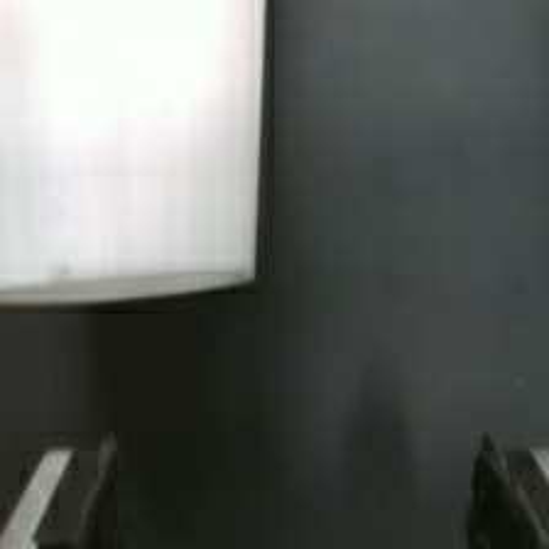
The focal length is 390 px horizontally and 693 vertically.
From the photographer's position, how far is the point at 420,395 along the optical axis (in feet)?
0.398

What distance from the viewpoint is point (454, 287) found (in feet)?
0.411

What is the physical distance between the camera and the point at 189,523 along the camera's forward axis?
0.116 m

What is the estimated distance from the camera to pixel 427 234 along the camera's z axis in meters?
0.127

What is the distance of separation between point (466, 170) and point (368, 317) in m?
0.044

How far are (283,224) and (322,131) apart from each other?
2.3cm

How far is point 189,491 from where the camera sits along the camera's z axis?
0.384 feet

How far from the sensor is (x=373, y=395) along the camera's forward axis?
0.397ft

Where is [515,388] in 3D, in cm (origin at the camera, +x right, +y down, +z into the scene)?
(7.4, 2.1, 12.2)

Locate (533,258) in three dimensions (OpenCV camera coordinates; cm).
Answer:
(8.3, -0.2, 12.7)

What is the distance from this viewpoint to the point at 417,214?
12.8cm

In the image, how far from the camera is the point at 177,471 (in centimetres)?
11.8

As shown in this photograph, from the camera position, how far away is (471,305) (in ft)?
0.409

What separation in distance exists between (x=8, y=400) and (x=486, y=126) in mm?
162

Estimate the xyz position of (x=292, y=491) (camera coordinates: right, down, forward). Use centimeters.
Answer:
(0.4, 3.8, 11.7)

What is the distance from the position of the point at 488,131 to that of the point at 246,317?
8.9 centimetres

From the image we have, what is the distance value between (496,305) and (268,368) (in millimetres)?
74

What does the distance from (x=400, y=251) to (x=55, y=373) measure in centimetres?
11.1
